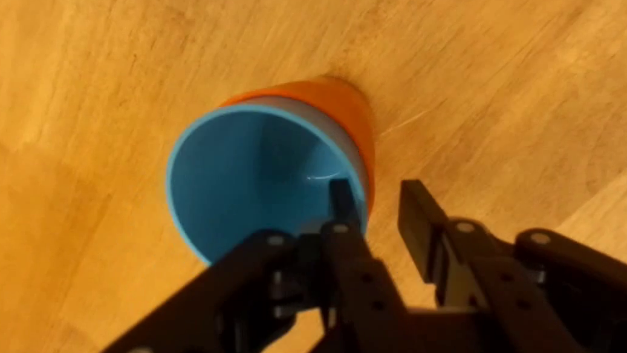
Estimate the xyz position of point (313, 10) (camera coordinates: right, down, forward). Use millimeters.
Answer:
(0, -88, 232)

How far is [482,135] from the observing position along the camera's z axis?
0.236 meters

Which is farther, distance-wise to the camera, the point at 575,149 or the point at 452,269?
the point at 575,149

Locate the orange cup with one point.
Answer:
(348, 106)

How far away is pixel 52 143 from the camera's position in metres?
0.315

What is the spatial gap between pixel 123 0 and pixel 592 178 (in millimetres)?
278

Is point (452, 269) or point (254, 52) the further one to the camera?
point (254, 52)

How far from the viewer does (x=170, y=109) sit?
0.278 m

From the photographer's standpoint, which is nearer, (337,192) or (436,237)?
(436,237)

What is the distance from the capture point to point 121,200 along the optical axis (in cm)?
31.9

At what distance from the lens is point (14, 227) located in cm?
36.1

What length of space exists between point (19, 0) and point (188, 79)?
12.3 centimetres

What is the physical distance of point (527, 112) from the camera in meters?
0.226

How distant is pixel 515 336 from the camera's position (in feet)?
0.263

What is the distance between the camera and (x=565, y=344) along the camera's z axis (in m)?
0.077

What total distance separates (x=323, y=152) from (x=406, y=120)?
0.049 metres

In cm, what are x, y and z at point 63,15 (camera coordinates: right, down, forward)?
(-15.6, -10.0, 27.0)

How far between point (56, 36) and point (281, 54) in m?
0.151

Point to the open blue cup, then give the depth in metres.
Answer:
[241, 178], 0.214 metres
